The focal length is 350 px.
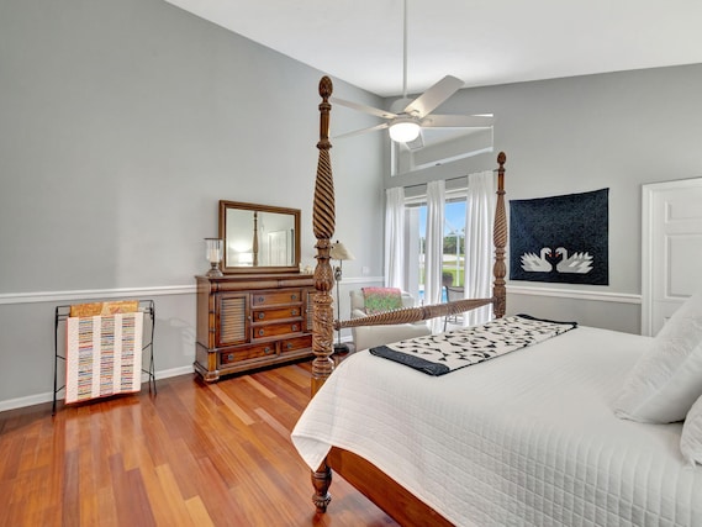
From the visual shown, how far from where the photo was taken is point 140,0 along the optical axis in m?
3.15

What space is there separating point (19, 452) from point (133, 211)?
76.5 inches

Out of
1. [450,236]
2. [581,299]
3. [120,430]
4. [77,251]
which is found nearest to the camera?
[120,430]

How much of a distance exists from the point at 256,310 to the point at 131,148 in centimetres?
188

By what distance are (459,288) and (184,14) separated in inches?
167

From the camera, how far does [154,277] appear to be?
10.7 feet

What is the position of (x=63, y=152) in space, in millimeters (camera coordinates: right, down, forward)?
(-2370, -915, 2817)

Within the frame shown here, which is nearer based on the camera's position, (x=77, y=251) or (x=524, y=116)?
(x=77, y=251)

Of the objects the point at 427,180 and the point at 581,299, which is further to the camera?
the point at 427,180

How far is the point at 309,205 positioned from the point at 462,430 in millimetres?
3606

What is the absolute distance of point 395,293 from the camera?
4.29m

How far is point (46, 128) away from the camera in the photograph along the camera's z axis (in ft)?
9.00

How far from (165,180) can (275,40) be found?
194cm

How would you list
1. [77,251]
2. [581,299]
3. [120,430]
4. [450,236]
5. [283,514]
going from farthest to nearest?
[450,236]
[581,299]
[77,251]
[120,430]
[283,514]

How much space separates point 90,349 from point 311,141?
125 inches

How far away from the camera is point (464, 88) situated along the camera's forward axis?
4.27 metres

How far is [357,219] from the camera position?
16.3 feet

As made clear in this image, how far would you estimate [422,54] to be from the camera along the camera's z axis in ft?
11.4

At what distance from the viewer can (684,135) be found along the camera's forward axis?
2895 millimetres

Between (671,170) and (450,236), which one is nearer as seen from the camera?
(671,170)

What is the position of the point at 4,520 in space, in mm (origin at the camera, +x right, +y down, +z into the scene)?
(-1568, 1160, 1542)

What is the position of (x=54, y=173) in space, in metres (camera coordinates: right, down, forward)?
(-2.41, -0.73, 2.79)

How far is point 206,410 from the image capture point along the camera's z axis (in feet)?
8.76
